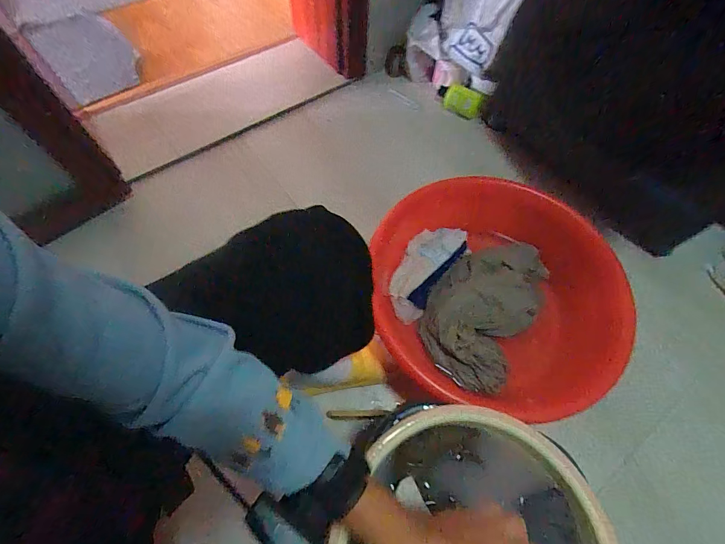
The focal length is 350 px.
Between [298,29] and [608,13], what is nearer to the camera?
[608,13]

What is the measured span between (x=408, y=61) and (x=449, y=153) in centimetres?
33.3

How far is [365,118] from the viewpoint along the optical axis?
129.9 centimetres

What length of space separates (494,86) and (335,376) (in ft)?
3.087

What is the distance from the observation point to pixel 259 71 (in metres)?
1.239

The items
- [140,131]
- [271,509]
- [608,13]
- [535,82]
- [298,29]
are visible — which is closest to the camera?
[271,509]

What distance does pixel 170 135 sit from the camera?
107.9 centimetres

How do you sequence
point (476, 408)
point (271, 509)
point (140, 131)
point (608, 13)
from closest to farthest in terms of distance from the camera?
point (271, 509) → point (476, 408) → point (608, 13) → point (140, 131)

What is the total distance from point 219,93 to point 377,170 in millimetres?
633

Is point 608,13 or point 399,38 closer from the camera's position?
point 608,13

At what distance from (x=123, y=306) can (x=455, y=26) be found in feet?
3.577

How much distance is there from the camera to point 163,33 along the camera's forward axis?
52.83 inches

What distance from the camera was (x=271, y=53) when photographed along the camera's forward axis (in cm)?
118.0

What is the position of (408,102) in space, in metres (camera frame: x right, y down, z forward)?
(0.158, -0.588, 1.224)

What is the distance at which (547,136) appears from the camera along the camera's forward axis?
1.080 m

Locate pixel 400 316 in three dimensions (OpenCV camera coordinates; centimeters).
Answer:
(8.5, 10.0, 78.1)

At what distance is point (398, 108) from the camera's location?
1.251 m

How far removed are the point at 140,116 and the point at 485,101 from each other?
3.457ft

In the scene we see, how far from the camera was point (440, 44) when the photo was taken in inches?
41.30

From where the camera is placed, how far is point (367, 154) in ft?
4.560

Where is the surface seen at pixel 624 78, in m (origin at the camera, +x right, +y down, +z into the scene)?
(0.640, -0.472, 0.860)

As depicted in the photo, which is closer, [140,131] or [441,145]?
[140,131]

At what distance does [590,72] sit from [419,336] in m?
0.804
